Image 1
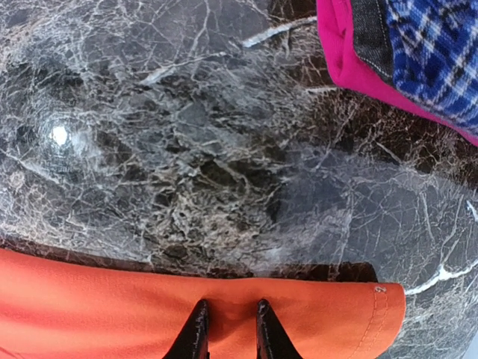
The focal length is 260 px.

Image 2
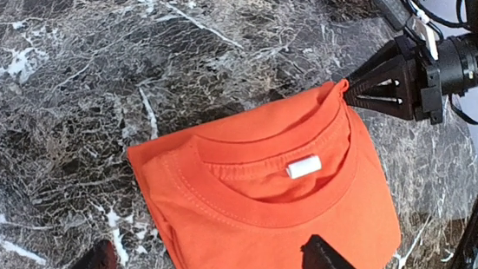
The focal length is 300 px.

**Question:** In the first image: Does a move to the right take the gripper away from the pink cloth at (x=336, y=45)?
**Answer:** No

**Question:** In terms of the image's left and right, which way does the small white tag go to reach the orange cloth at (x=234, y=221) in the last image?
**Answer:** Left

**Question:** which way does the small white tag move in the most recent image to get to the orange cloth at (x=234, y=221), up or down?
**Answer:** Down

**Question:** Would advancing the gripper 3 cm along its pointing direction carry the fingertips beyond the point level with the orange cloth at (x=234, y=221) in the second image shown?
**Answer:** No

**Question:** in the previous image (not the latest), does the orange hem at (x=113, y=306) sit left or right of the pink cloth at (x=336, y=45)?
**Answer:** Left

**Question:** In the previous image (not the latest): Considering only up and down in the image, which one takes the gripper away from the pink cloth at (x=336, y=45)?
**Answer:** Down

